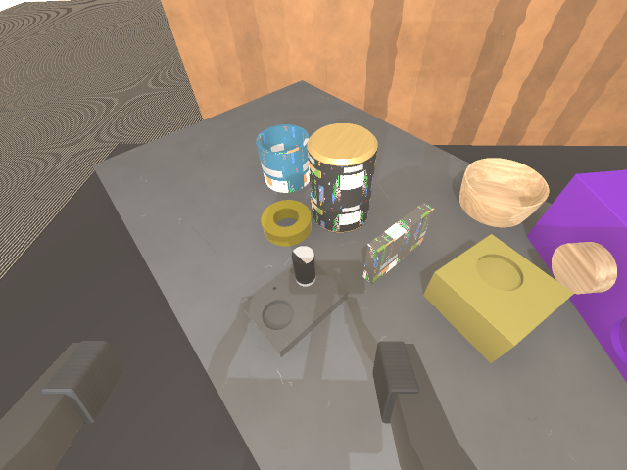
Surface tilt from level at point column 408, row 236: 90°
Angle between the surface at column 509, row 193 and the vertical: 89°
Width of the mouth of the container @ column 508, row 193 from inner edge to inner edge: 0.09 m
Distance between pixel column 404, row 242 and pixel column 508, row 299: 0.10 m
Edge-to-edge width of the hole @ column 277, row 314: 0.03 m
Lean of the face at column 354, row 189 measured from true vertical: 0°
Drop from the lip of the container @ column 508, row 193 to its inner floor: 0.03 m
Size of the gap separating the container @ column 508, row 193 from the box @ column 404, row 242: 0.08 m
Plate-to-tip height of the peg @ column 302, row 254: 0.04 m
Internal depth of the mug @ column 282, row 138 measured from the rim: 0.06 m
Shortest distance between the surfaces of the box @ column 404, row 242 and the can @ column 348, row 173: 0.05 m
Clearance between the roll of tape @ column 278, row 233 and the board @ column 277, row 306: 0.03 m
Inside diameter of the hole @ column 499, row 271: 0.04 m
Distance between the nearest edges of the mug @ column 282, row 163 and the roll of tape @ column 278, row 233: 0.03 m
